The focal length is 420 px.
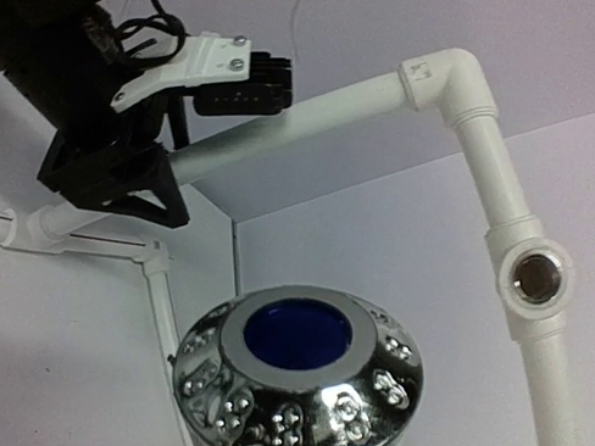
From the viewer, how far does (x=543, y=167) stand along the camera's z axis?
644 millimetres

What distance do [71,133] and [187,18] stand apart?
0.296 metres

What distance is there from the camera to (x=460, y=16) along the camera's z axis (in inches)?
18.45

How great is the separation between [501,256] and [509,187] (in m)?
0.045

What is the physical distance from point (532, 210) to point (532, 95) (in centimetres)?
19.1

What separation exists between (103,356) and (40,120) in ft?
0.866

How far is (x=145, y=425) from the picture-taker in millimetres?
407

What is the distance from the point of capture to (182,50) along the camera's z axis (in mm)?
211

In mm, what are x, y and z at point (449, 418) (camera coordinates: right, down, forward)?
(225, 287, 546)

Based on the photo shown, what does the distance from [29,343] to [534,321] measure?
381 mm

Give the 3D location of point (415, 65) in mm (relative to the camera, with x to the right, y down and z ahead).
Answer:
(69, -93, 228)

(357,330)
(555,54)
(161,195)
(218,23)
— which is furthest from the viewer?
(555,54)

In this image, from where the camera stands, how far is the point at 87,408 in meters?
0.342

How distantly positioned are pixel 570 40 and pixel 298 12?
0.411 m

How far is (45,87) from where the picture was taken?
0.185 meters

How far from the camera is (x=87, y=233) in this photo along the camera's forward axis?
1.313 ft

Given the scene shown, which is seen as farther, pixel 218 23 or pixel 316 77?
pixel 316 77

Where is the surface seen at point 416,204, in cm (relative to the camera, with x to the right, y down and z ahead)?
(20.7, -3.3, 71.2)

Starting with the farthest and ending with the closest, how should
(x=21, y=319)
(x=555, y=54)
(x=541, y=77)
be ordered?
(x=541, y=77) → (x=555, y=54) → (x=21, y=319)

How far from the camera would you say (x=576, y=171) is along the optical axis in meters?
0.616

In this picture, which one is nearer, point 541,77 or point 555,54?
point 555,54

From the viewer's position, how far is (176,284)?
0.560 metres

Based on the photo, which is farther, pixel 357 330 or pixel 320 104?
pixel 320 104
